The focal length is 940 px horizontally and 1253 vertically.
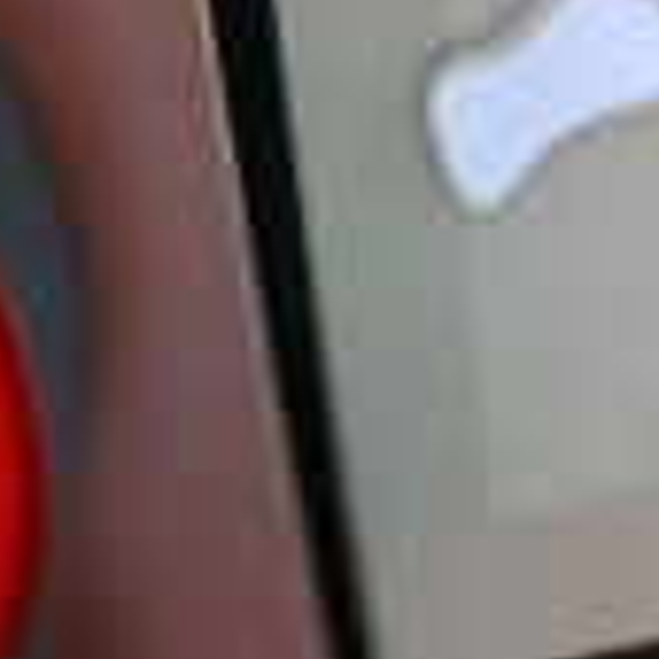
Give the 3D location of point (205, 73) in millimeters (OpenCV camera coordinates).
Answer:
(-28, -43, 210)

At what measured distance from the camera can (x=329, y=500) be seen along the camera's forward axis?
0.27 meters

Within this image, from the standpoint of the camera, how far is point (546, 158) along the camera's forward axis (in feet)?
0.79

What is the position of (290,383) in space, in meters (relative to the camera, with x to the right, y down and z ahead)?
(-0.011, 0.011, 0.256)

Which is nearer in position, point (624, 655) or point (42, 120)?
point (42, 120)

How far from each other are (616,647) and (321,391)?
0.11 metres

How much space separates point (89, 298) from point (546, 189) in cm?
11.6

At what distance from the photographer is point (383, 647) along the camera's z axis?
287 millimetres

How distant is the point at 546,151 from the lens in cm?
23.9

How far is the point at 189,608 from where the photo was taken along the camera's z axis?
0.829 feet

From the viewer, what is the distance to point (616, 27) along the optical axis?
223 mm

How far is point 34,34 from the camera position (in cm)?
20.6

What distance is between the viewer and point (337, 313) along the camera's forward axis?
0.25 m

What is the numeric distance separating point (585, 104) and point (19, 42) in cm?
13.2

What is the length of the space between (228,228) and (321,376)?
0.161 feet

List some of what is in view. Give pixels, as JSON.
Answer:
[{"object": "curved grey wall", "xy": [11, 220]}]
